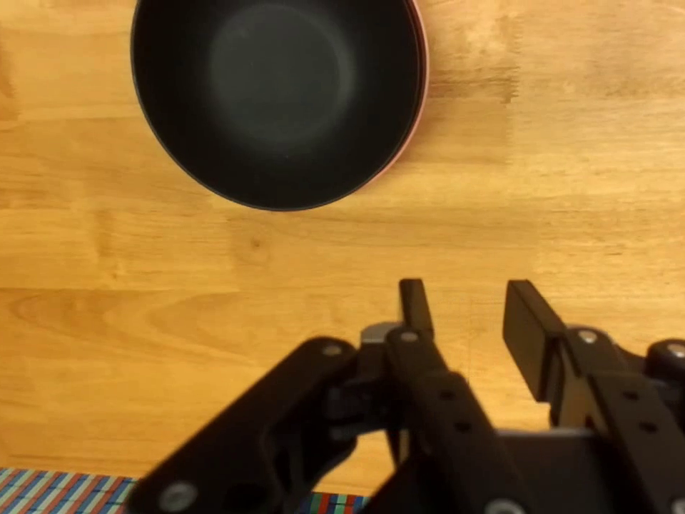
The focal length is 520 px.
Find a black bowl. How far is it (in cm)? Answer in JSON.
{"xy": [280, 93], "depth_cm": 40.2}
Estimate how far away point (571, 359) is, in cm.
11.8
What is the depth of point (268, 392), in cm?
10.4
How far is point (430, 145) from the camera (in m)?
0.40
